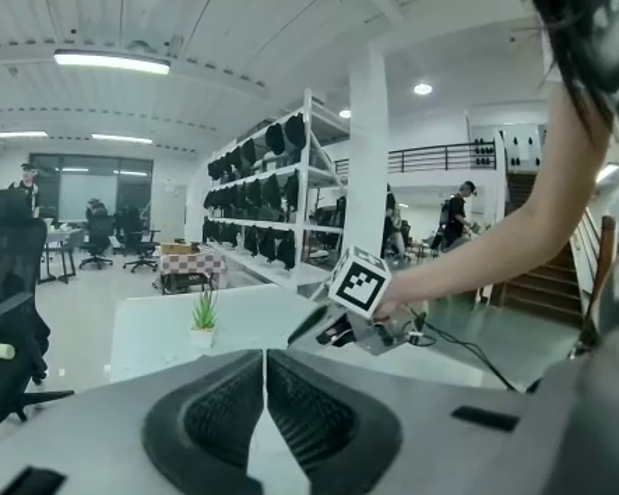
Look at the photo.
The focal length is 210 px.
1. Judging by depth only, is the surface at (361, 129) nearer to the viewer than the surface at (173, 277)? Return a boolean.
true
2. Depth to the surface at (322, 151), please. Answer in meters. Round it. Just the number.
1.5
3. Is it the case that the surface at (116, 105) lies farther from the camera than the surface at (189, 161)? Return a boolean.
false
